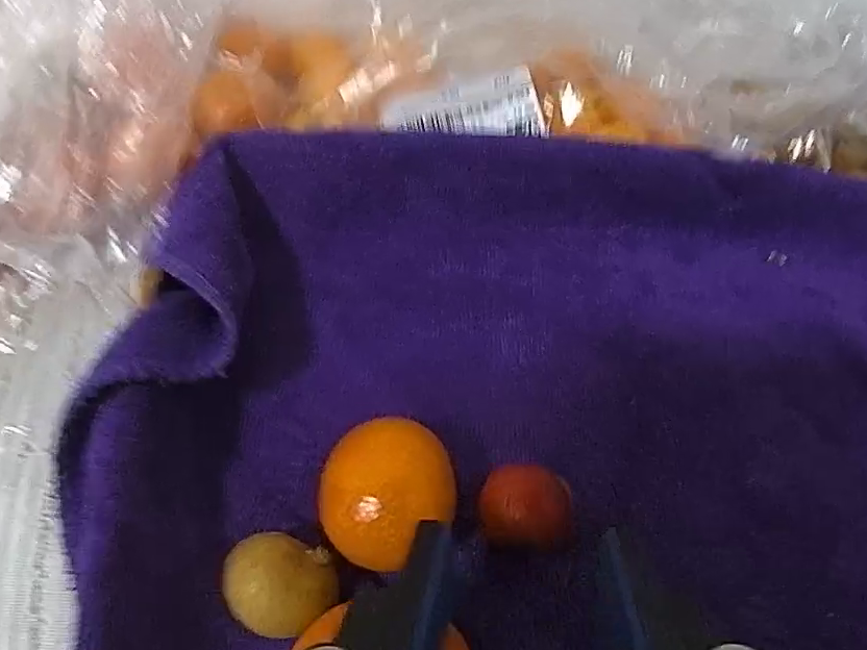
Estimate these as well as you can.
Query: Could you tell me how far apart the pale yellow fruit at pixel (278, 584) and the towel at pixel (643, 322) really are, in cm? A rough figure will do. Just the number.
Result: 14
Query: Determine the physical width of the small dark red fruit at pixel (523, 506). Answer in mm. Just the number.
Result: 22
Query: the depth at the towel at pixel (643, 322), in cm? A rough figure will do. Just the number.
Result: 21
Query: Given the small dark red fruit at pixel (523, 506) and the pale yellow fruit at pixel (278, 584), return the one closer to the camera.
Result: pale yellow fruit
